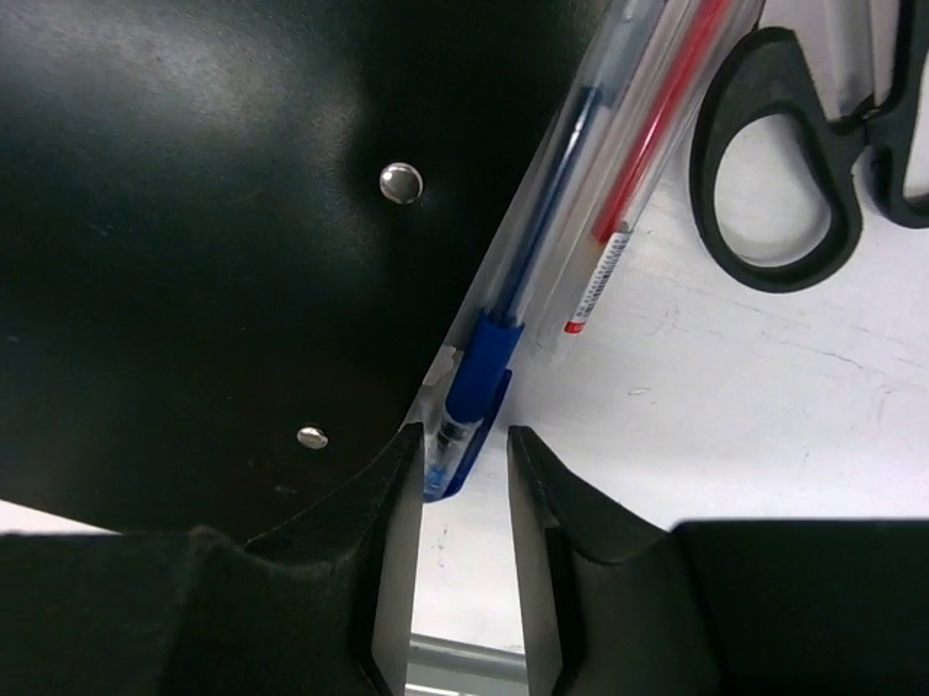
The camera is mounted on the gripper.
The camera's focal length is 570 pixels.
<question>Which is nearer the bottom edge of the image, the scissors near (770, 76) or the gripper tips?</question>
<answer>The gripper tips.</answer>
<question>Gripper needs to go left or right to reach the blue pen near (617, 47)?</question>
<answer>Right.</answer>
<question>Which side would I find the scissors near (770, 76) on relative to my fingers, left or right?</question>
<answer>Right.</answer>
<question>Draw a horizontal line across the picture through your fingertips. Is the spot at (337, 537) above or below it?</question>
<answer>Below.</answer>
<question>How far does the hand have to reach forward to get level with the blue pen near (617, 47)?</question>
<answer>1.8 cm.</answer>
